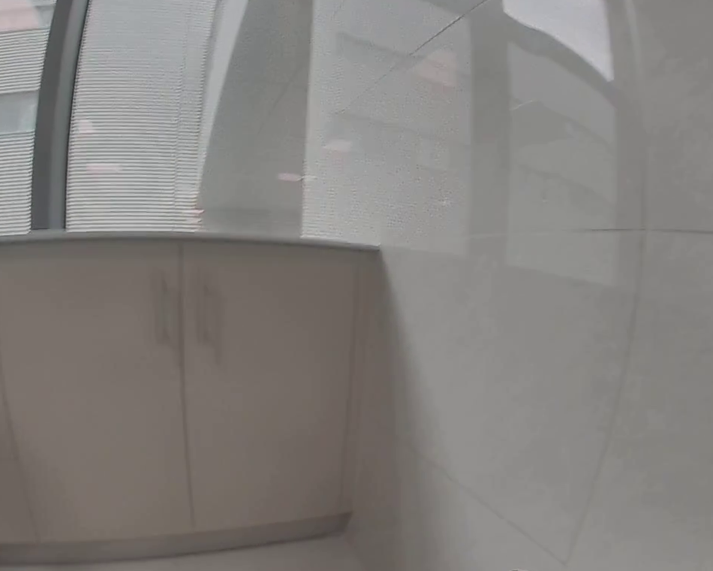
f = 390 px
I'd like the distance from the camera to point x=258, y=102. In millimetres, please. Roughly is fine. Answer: 1293 millimetres.
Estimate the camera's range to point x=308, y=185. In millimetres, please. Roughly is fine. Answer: 1325 millimetres.
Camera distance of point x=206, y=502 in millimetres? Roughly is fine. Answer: 733 millimetres.
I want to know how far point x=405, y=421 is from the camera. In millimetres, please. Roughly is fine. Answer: 727 millimetres.
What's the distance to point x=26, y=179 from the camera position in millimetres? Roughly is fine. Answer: 940 millimetres.
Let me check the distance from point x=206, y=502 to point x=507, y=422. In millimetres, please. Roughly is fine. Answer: 666 millimetres.
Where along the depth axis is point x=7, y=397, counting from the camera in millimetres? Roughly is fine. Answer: 562 millimetres.
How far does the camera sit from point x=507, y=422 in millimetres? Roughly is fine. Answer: 498 millimetres.
